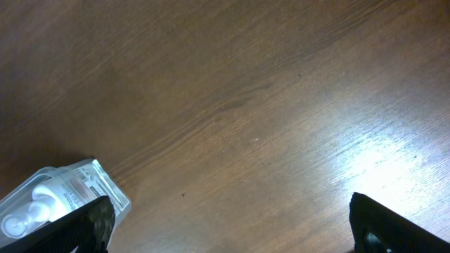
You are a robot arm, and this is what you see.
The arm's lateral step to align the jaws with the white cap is 23.5 cm left.
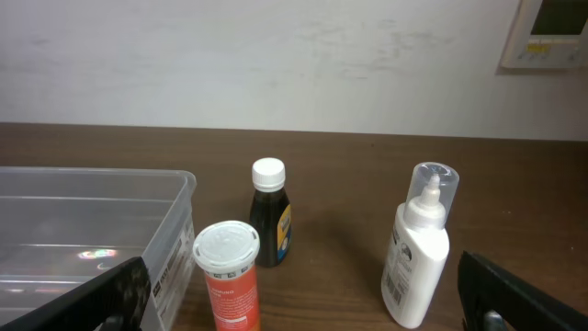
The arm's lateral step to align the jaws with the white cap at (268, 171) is 2.1 cm left.
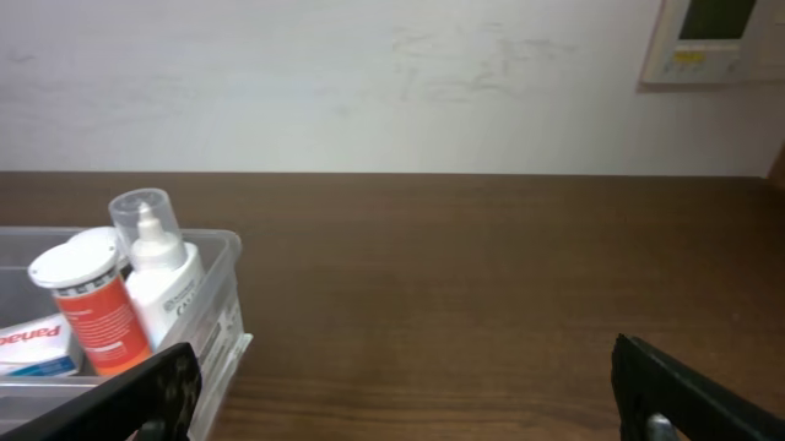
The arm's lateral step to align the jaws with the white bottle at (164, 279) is 13.3 cm left.
